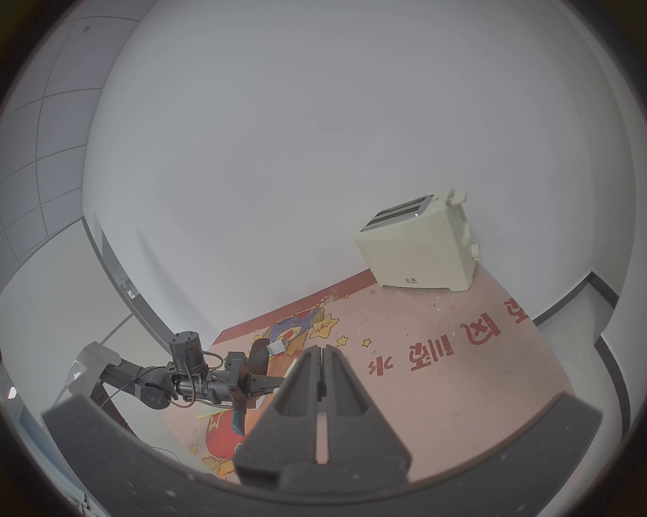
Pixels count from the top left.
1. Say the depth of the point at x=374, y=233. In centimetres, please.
~34.5 centimetres
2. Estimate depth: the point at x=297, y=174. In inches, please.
~18.8 inches
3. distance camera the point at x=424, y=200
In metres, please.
~0.304 metres
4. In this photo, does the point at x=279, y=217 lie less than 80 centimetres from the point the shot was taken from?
Yes
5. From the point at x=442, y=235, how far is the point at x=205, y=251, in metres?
~0.842 metres
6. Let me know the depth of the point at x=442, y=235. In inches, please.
~9.6 inches
